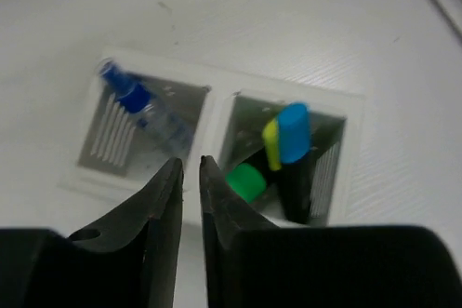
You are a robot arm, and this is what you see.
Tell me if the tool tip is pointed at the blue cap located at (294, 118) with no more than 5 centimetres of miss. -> nope
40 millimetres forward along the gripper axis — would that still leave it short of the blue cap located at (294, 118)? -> yep
